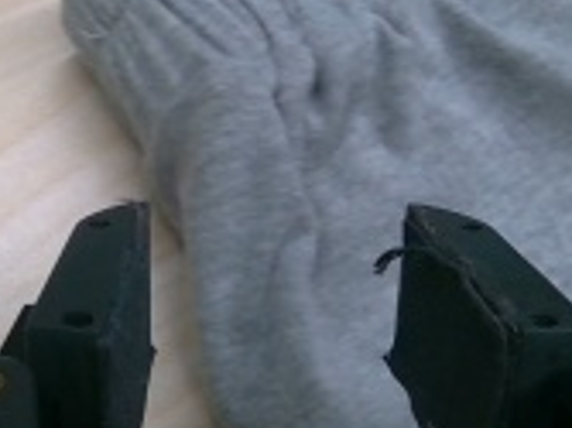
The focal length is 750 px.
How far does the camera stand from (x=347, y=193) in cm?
16.1

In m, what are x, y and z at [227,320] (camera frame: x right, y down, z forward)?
(-0.011, 0.019, 0.135)

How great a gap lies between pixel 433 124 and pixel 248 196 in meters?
0.05

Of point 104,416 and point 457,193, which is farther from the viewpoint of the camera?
point 457,193

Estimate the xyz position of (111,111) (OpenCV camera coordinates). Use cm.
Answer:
(-4.1, -2.4, 17.2)

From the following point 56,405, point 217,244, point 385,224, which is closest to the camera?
point 56,405

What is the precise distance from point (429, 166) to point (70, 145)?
80mm

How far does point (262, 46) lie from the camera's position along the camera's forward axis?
0.17 meters

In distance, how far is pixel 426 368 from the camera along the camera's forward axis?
9.7 cm

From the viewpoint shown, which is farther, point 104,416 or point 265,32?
point 265,32

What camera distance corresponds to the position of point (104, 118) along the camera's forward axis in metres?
0.17

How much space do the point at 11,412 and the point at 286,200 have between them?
8.7cm

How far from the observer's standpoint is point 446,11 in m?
0.18

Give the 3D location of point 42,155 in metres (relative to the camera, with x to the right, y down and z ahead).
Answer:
(-0.054, -0.013, 0.161)

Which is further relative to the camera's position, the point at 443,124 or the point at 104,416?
the point at 443,124

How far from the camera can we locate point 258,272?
13.6 centimetres

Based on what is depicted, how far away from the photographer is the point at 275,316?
129 mm

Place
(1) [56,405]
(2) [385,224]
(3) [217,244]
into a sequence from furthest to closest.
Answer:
(2) [385,224]
(3) [217,244]
(1) [56,405]

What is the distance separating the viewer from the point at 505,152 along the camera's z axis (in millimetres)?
172

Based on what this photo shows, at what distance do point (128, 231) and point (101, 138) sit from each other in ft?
0.25

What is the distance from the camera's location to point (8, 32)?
0.17m

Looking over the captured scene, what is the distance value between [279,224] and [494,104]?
0.07 meters

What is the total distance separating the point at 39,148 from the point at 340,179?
0.220 ft
